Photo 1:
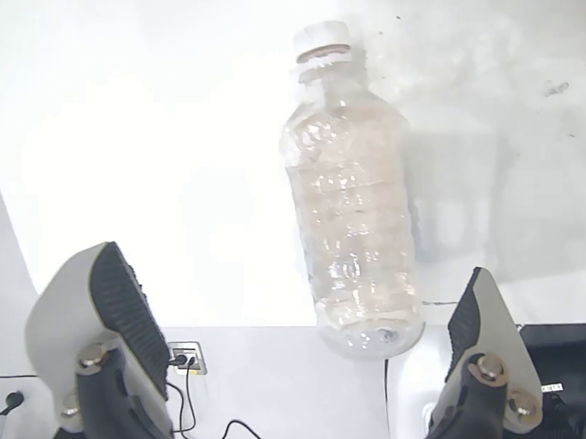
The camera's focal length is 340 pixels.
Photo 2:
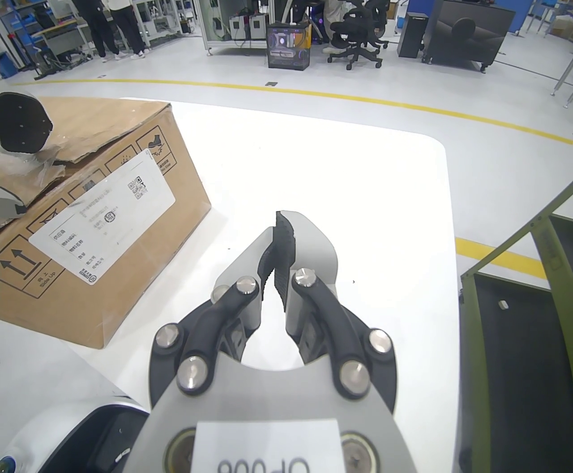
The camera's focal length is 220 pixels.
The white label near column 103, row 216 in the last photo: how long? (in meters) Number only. 0.122
